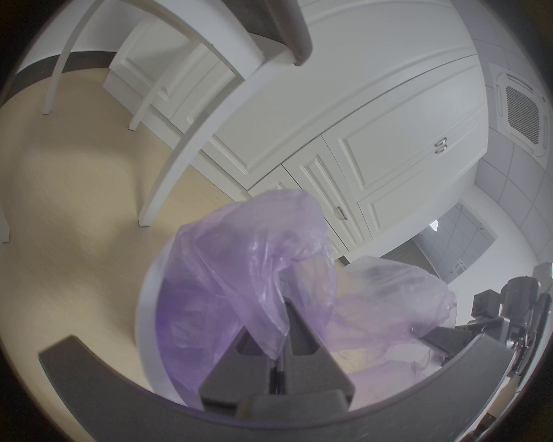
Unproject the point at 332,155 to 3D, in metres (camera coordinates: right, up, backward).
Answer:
(0.220, 0.255, -0.530)

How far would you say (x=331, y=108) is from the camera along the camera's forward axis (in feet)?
1.369

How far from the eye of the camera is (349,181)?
615 millimetres

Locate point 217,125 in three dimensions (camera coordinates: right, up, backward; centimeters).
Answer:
(-8.2, 13.3, -17.8)

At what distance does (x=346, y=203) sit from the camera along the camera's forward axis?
0.692 meters

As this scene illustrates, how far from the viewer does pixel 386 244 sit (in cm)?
200.0

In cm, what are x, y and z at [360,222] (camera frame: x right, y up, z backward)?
(48.7, -1.0, -79.2)

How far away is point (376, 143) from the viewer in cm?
49.9

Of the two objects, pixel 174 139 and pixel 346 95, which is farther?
pixel 174 139

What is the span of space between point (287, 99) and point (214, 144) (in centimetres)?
29.6

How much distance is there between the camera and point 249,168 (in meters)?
0.550

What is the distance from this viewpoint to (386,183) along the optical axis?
631 mm

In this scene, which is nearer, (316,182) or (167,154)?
(167,154)

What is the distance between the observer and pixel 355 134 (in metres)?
0.480

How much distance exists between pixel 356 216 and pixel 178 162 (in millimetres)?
819

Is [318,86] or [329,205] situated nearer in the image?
[318,86]

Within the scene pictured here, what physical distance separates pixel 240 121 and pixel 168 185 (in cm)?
34.8

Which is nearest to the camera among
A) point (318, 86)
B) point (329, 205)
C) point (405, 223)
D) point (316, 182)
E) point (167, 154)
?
point (318, 86)

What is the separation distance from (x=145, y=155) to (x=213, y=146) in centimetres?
23.3

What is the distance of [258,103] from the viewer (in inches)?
15.72

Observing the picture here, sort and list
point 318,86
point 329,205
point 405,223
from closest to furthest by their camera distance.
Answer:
point 318,86 < point 329,205 < point 405,223

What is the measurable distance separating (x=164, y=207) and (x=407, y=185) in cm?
107.7

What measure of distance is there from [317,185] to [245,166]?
1.000 feet
